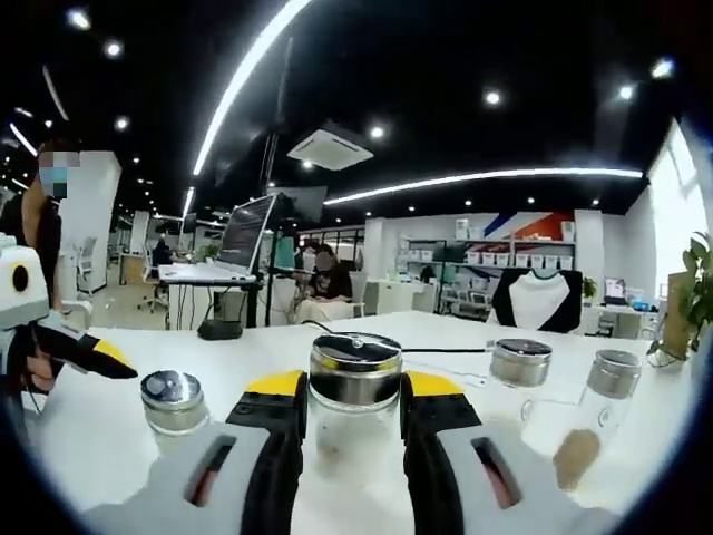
> Does the seasoning bottle at <355, 392> or pixel <377, 299> sit farther from the camera? Format: JSON
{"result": "pixel <377, 299>"}
> Check which of pixel <401, 315> and pixel <339, 305> is farther from the camera. Format: JSON
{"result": "pixel <339, 305>"}
> the depth at pixel <508, 101> (meters)? Format: JSON
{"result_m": 1.72}
> So how far away from us is pixel <497, 258> in this picture (meters)? Format: JSON
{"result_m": 4.18}
> Has pixel <421, 191> got more than 7 metres of space between it and the camera? Format: JSON
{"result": false}
